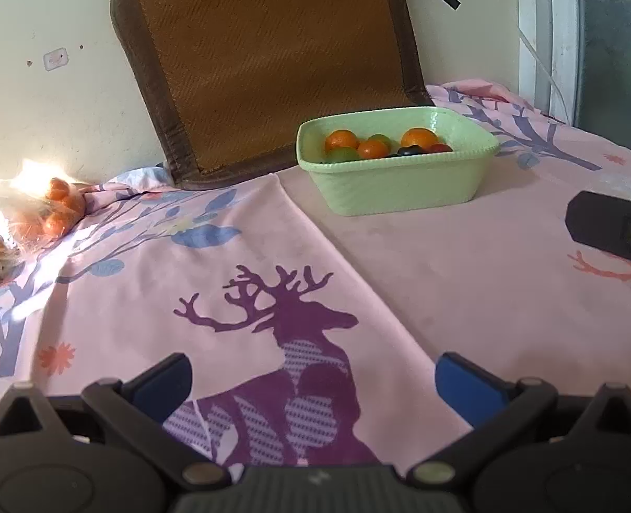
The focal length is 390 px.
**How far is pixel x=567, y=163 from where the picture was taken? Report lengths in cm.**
I'd estimate 36.6 cm.

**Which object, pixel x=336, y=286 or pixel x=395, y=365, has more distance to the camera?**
Pixel x=336, y=286, it's more distant.

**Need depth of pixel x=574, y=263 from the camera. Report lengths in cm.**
Roughly 23.4 cm.

